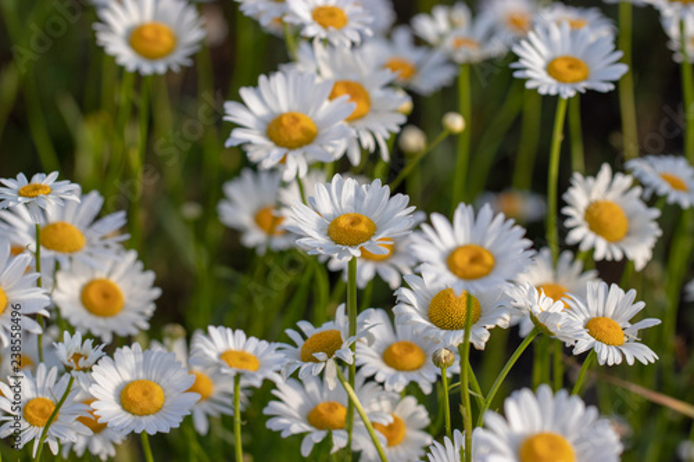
- sensor-to-daisy flower at <547, 430> distance: 34.4 cm
- the yellow pollen disc at <451, 310> depth from viewpoint: 40.9 cm
- the spot at <18, 282> or the spot at <161, 38> farther away: The spot at <161, 38>
- depth at the green stem at <554, 179>: 50.8 cm
- the spot at <344, 222> distance from viewpoint: 40.9 cm
- 3D dist the daisy flower at <547, 430> to the green stem at <554, 179>: 18.2 cm
- the spot at <244, 321> depth value: 60.1 cm
- Euclidean distance the spot at <344, 222> to the yellow pollen disc at <451, 310>: 4.4 cm
